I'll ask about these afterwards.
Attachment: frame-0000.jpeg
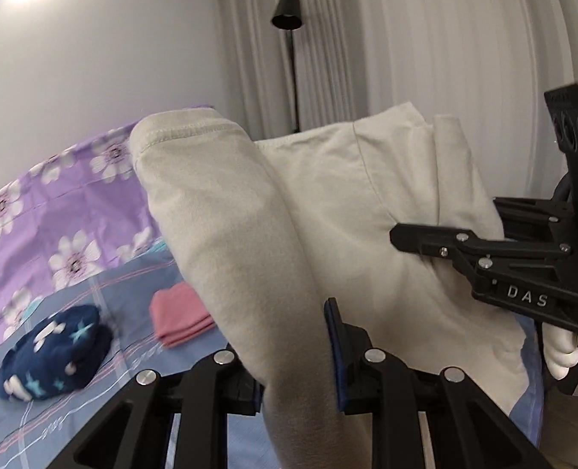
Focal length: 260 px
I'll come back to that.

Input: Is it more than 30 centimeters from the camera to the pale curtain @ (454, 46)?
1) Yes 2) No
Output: 1) Yes
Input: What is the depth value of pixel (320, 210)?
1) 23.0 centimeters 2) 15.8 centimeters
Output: 2) 15.8 centimeters
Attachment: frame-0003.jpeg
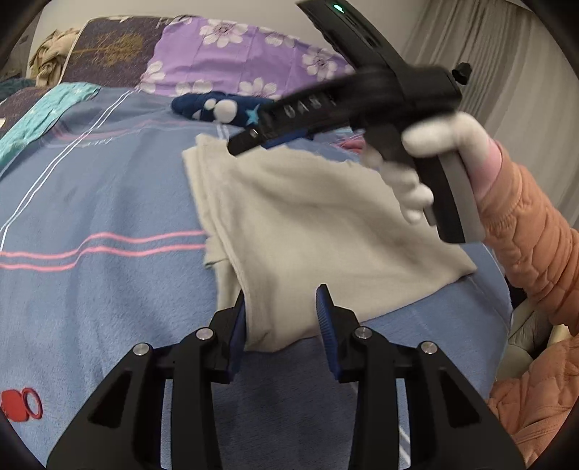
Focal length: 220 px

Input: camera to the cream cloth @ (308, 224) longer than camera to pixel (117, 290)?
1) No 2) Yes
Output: 2) Yes
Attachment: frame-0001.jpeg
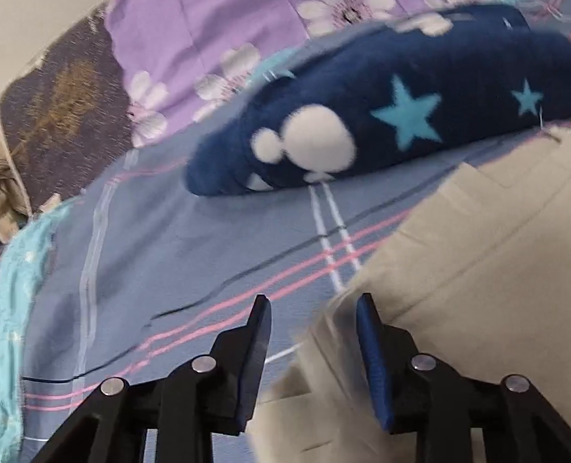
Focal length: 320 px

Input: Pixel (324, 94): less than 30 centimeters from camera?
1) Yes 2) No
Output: 1) Yes
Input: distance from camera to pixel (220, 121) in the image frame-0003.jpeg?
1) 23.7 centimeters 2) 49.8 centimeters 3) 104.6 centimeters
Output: 2) 49.8 centimeters
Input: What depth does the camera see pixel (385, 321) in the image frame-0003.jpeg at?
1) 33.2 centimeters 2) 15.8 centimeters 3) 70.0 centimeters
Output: 2) 15.8 centimeters
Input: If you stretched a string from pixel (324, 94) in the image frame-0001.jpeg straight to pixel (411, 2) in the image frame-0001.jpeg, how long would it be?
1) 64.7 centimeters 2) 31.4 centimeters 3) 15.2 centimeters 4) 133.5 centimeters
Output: 1) 64.7 centimeters
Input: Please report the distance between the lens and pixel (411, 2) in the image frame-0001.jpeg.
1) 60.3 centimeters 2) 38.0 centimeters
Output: 1) 60.3 centimeters
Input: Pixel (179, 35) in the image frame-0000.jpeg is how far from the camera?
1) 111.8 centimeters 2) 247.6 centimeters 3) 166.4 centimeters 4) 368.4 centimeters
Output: 1) 111.8 centimeters
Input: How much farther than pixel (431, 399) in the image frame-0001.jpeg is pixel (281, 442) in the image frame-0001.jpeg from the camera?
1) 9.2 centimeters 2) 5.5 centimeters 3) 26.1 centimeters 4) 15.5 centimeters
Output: 2) 5.5 centimeters
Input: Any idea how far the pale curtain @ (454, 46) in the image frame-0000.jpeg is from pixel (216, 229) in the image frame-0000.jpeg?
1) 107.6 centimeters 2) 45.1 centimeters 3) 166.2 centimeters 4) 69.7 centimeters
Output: 1) 107.6 centimeters
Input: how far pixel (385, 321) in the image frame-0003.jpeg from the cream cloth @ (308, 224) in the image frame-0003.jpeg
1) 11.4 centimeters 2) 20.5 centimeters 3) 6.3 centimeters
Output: 1) 11.4 centimeters
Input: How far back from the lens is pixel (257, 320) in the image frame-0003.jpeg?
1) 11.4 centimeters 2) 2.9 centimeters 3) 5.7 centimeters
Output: 1) 11.4 centimeters
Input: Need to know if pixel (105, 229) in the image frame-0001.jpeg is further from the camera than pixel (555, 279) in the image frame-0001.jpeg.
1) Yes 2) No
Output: 1) Yes
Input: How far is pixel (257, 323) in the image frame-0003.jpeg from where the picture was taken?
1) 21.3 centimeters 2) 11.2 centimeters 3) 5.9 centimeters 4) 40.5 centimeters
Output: 2) 11.2 centimeters
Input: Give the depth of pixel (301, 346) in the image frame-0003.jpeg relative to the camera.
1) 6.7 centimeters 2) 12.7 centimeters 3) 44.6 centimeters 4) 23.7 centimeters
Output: 2) 12.7 centimeters
